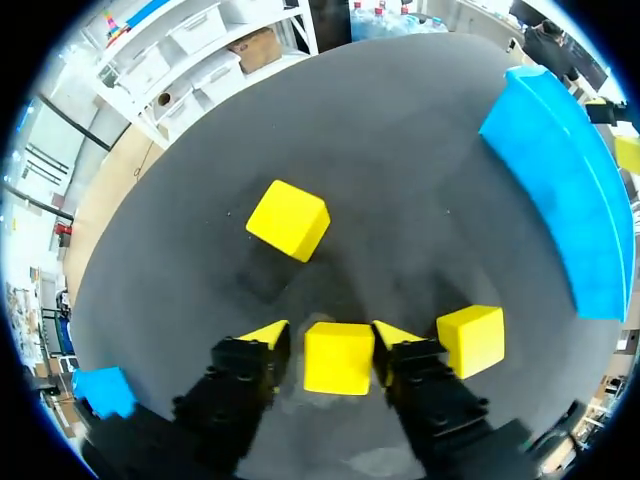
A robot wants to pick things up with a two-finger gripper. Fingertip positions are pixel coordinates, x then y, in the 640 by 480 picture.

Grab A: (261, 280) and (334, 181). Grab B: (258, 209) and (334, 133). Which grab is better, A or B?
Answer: A

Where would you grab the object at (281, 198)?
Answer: [[272, 279], [321, 182]]

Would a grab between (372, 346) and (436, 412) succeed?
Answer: No

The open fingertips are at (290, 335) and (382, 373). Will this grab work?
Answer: Yes

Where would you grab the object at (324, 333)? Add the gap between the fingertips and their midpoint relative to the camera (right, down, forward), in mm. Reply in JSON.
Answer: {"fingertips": [[293, 347], [387, 350]], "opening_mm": 52, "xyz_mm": [6, 58, 104]}

